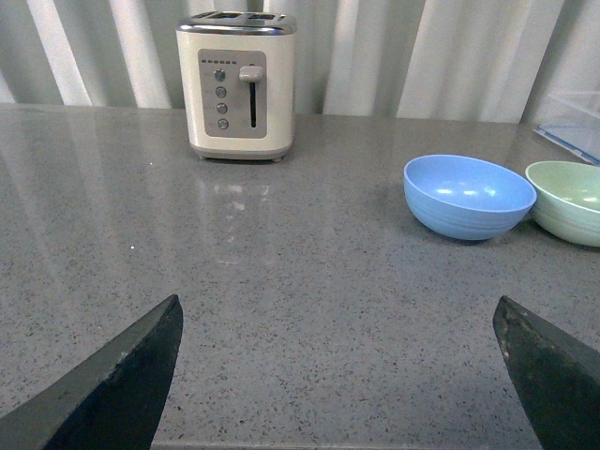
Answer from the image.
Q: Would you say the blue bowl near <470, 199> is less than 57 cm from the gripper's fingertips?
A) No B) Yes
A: B
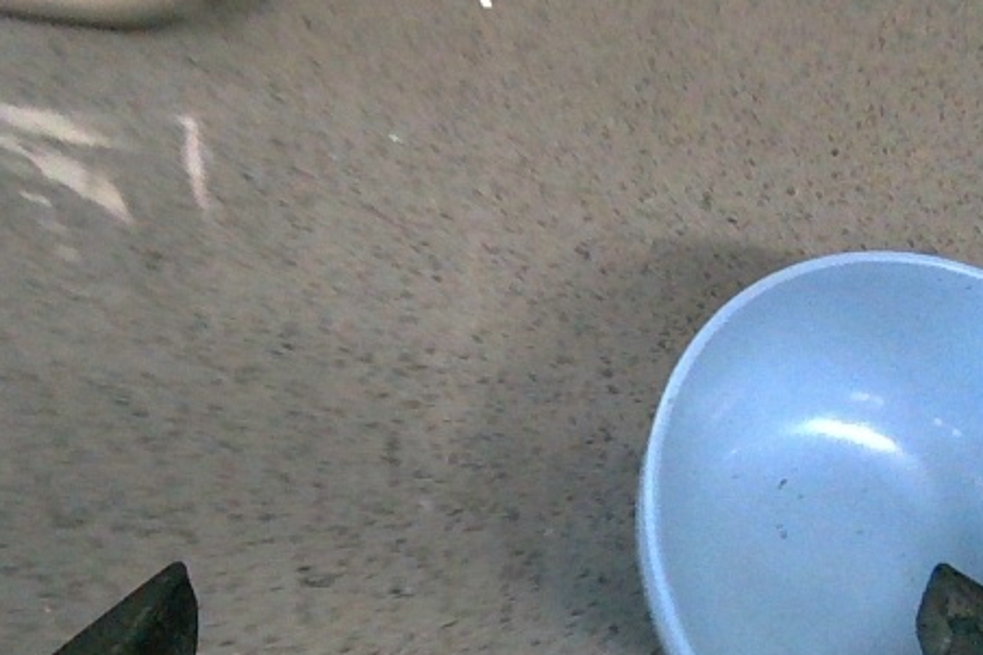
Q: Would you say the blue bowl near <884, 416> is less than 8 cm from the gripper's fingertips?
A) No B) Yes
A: A
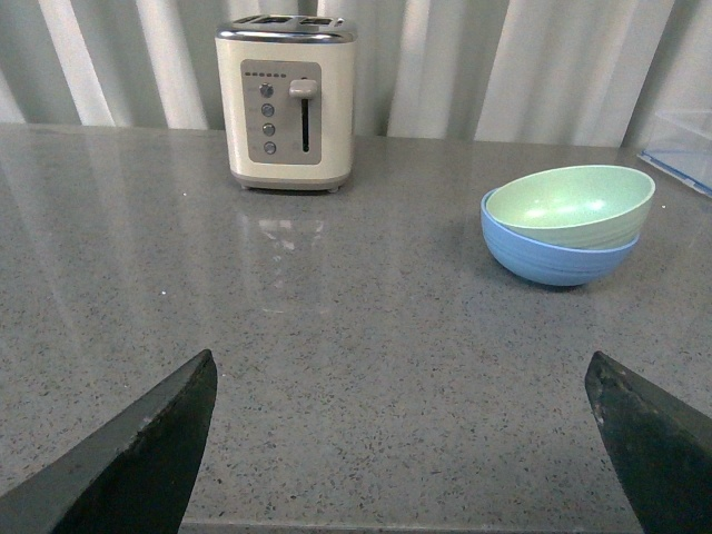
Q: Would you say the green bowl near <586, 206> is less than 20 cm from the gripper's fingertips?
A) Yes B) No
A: B
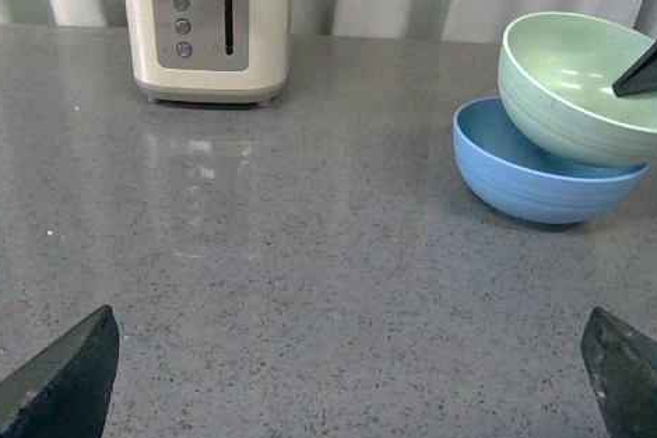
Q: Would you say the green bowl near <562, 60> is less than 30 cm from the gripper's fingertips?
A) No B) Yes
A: A
